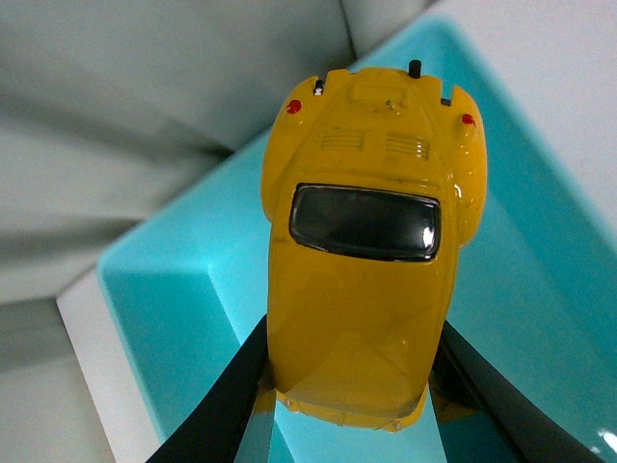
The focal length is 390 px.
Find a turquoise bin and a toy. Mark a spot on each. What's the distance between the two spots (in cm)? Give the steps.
Turquoise bin: pixel (185, 279), depth ≈ 29.7 cm
Toy: pixel (373, 180), depth ≈ 6.8 cm
Offset in the image plane ≈ 11.4 cm
Depth offset = 29.7 - 6.8 = 22.9 cm
Distance = √(offset in the image plane² + depth offset²) = √(11.4² + 22.9²) = 25.6 cm
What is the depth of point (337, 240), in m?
0.069
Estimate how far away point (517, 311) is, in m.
0.245
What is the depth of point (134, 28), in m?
0.158
